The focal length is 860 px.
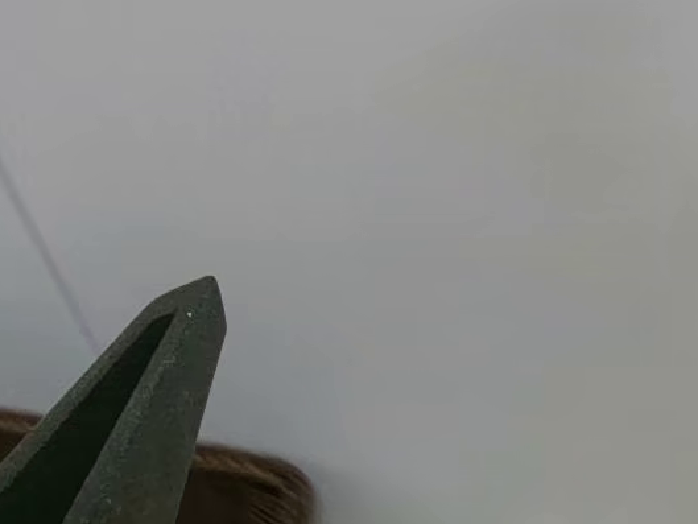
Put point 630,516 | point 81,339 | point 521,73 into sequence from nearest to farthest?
point 521,73 < point 630,516 < point 81,339

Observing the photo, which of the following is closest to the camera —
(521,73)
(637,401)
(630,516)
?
(521,73)

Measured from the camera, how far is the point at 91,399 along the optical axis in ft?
0.316

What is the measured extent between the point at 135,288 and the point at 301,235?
97 millimetres

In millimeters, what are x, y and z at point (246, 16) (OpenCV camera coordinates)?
(-31, -78, 289)

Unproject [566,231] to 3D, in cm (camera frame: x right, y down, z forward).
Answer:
(7.6, -1.1, 29.1)

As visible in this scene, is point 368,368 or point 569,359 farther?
point 368,368

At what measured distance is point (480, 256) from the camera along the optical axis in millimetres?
312

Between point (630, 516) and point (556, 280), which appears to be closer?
point (556, 280)

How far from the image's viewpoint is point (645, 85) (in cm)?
24.9

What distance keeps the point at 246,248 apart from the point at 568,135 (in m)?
0.143

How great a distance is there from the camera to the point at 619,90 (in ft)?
0.832

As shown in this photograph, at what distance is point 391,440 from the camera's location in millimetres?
397

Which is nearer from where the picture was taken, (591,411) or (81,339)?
(591,411)

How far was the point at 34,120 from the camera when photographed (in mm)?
353

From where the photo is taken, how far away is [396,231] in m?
0.320

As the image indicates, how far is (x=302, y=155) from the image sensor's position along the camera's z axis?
0.315 metres

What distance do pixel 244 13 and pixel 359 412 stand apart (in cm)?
18.5

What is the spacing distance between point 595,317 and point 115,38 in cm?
19.5

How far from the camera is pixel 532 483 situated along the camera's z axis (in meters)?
0.380

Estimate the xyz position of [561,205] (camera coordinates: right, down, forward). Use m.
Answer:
(0.072, -0.019, 0.285)

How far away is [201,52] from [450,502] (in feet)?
0.778

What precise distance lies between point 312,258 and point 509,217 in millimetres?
86
